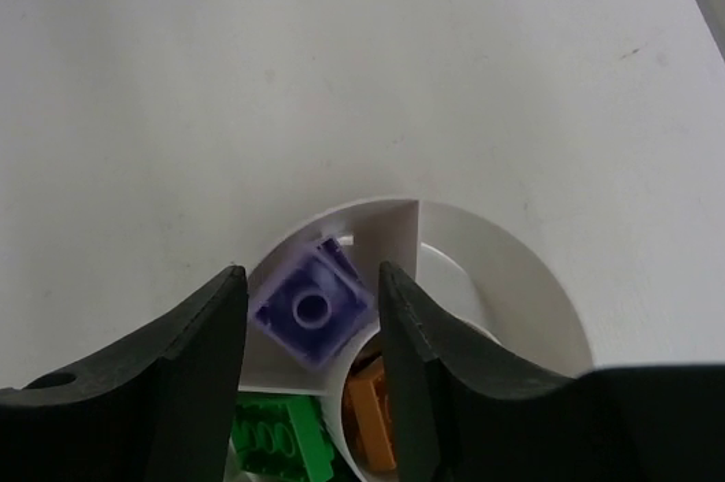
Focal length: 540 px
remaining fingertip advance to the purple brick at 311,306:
2.4 cm
